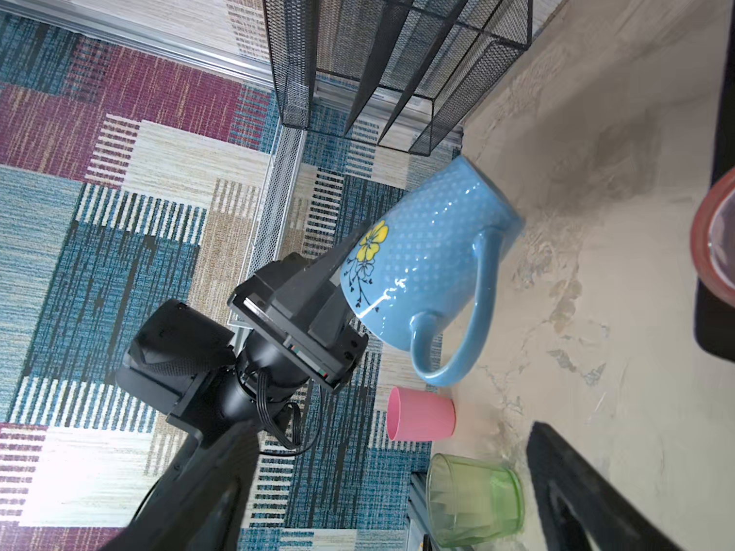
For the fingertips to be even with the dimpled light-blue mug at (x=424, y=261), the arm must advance 7.5cm.
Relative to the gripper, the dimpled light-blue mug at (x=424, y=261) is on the right.
